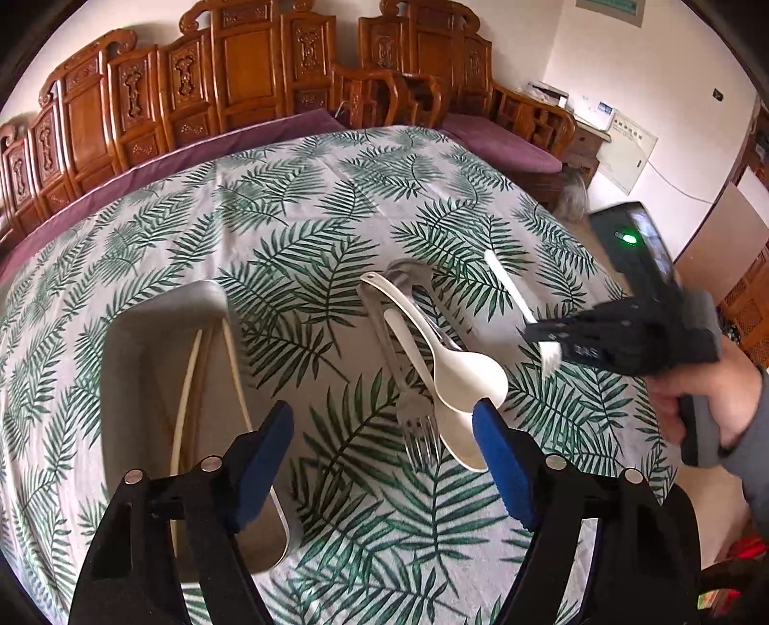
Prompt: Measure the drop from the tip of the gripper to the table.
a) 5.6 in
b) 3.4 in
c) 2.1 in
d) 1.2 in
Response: b

